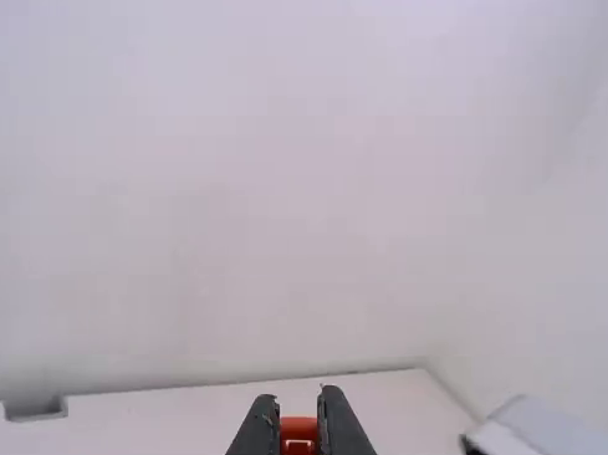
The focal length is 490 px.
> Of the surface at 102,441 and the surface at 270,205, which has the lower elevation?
surface at 102,441
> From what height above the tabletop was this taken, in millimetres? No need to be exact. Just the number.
470
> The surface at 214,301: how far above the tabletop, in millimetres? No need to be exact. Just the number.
133
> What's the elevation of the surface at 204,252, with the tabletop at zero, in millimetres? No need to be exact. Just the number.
207
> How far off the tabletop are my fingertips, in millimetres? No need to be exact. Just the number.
411
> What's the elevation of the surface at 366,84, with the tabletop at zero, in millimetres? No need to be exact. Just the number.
475
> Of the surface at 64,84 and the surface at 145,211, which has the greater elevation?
surface at 64,84
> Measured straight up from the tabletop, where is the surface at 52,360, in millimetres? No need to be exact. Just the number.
37
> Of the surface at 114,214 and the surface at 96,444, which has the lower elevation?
surface at 96,444
